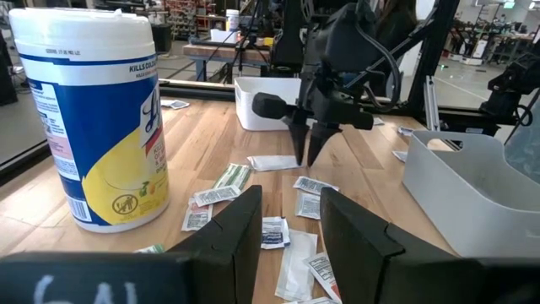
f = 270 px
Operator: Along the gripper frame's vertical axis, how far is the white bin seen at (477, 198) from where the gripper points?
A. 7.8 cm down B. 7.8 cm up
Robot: A.
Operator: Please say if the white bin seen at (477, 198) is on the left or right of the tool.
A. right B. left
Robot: A.
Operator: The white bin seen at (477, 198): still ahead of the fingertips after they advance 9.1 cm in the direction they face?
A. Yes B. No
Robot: A.
